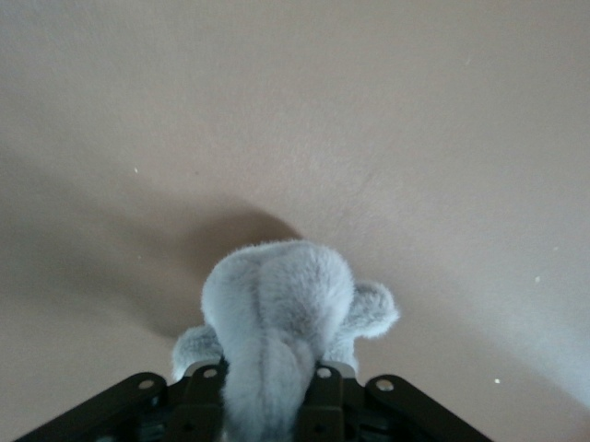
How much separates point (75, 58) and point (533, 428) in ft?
1.332

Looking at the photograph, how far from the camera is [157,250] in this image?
0.168 m

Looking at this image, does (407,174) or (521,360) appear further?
(521,360)

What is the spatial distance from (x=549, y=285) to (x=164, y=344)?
0.858 ft

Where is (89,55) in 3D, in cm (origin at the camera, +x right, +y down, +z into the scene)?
(-8.2, -6.7, 13.9)

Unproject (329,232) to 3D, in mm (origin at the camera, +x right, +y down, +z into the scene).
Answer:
(17, 4, 192)

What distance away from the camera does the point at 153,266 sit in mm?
170

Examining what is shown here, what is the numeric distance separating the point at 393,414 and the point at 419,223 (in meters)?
0.127

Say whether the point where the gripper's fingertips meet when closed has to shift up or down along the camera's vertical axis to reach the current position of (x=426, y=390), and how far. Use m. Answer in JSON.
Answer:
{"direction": "down", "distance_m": 0.054}

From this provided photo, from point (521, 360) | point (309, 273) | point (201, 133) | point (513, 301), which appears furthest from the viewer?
point (521, 360)

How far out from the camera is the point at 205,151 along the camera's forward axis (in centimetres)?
16.2

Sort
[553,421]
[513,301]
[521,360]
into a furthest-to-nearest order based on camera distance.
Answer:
[553,421] > [521,360] > [513,301]

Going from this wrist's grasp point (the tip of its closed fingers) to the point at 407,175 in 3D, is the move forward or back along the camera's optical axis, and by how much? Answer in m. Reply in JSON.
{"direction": "forward", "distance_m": 0.031}

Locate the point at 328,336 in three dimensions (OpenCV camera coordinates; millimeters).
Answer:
(12, 42, 134)

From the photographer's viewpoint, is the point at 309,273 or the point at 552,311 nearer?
the point at 309,273

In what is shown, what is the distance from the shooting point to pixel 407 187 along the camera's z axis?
198mm

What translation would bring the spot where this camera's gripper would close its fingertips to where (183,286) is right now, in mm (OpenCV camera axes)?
(-46, -32, 13)

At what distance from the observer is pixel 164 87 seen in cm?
15.0

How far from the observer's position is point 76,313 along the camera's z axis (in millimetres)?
166

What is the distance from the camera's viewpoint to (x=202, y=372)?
119 millimetres

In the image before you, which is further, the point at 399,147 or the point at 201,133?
the point at 399,147

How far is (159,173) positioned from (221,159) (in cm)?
2.8

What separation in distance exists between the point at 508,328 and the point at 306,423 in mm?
225

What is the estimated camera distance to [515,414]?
288mm

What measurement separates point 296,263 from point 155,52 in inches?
4.08

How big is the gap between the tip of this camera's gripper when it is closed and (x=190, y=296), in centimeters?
5.3

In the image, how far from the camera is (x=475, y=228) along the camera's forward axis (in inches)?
8.68
